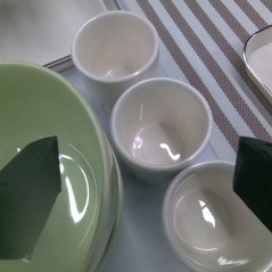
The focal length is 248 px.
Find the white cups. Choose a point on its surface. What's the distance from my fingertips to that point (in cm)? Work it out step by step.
Where the fingertips would meet: at (144, 150), depth ≈ 11.2 cm
White cups: at (160, 127), depth ≈ 21.3 cm
Forward = object depth - fingertip depth = 21.3 - 11.2 = 10.1 cm
Right of the fingertips ≈ 2.2 cm
Down from the fingertips ≈ -1.4 cm
Total distance = sqrt(forward^2 + right^2 + down^2) = sqrt(10.1^2 + 2.2^2 + (-1.4)^2) = 10.4 cm
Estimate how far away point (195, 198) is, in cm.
19.2
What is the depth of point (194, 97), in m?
0.158
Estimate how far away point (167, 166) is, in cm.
14.2
